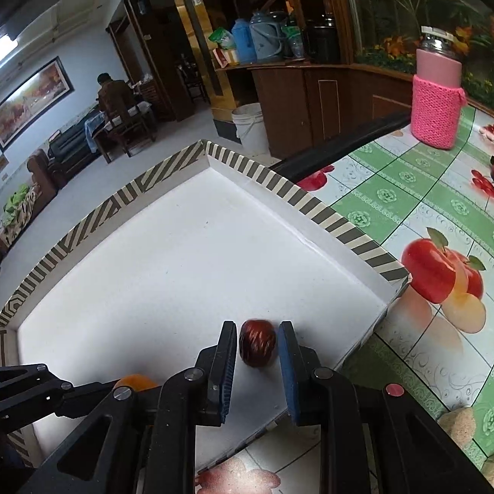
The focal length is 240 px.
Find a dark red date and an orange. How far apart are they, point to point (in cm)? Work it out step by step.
Dark red date: pixel (257, 344), depth ≈ 12.2 cm
Orange: pixel (135, 381), depth ≈ 11.6 cm
Difference across the image ≈ 7.7 cm
Depth difference = 12.2 − 11.6 = 0.6 cm
Distance = √(difference across the image² + depth difference²) = √(7.7² + 0.6²) = 7.7 cm
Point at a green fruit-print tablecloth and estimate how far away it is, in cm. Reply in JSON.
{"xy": [422, 198], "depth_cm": 18.2}
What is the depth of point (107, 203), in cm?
18.7
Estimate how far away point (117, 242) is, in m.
0.207
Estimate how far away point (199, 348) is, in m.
0.140
